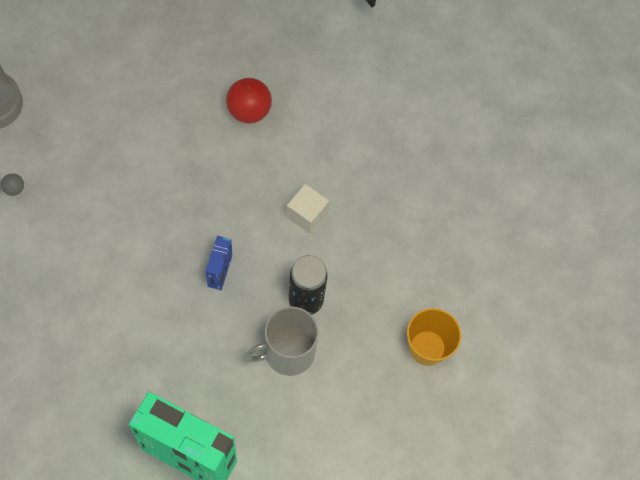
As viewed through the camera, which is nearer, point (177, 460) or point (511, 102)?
point (177, 460)

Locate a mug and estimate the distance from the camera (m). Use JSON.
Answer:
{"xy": [288, 340], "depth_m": 1.856}

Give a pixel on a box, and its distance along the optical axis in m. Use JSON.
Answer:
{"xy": [183, 440], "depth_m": 1.590}

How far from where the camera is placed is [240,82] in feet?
6.439

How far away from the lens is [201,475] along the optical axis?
1.685 meters

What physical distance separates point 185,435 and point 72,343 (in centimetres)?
35.0

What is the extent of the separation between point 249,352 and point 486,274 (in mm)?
455

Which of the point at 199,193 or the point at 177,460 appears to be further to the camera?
the point at 199,193

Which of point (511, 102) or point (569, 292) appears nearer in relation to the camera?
point (569, 292)

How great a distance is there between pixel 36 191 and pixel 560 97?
987 millimetres

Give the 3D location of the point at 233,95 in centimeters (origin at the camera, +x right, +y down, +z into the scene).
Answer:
(-15.5, -26.0, 195.5)

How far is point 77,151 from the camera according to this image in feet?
6.477

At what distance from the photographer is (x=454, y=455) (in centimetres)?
180.0

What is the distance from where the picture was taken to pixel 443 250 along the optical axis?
1936 mm

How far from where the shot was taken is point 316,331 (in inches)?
69.11

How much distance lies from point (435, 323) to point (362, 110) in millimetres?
443

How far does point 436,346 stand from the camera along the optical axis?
6.117ft

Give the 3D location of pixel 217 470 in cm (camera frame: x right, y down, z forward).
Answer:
(-15.1, 33.9, 159.8)

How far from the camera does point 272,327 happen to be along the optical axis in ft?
5.949
